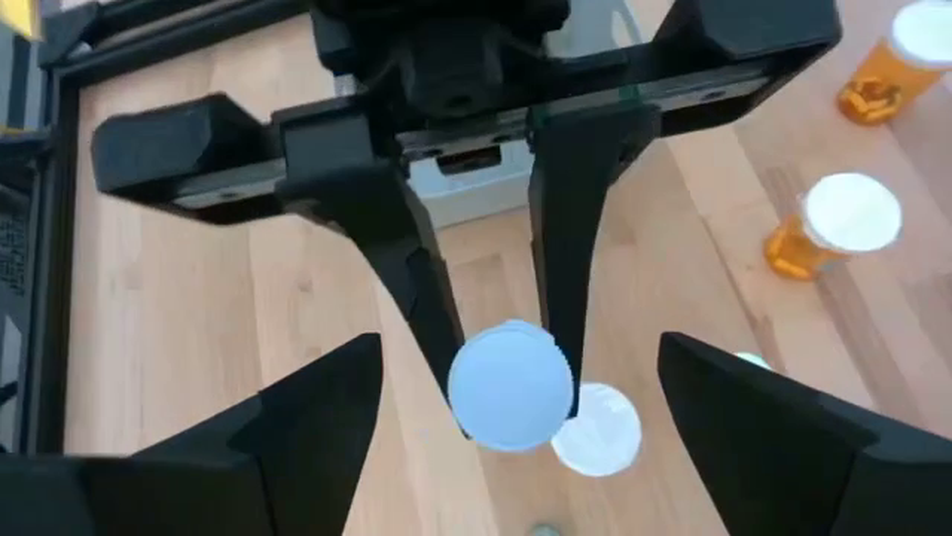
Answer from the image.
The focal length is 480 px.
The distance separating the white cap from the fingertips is 14.9 cm.
